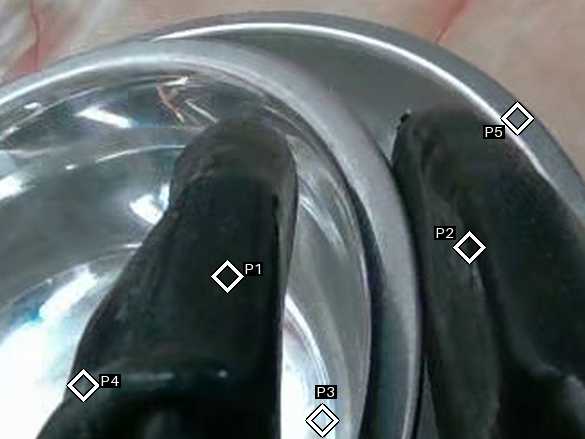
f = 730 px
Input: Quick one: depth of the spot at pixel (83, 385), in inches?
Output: Depth: 2.6 inches.
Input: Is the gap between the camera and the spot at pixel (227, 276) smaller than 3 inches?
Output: Yes.
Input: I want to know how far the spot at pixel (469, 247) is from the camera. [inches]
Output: 2.8 inches or so.
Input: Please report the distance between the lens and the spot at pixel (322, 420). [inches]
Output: I'd say 4.8 inches.
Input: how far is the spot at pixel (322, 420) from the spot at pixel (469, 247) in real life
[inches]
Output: 2.4 inches or so.
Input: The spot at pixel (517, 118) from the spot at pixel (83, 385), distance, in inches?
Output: It's about 4.0 inches.
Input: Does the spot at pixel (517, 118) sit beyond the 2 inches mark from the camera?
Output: Yes.
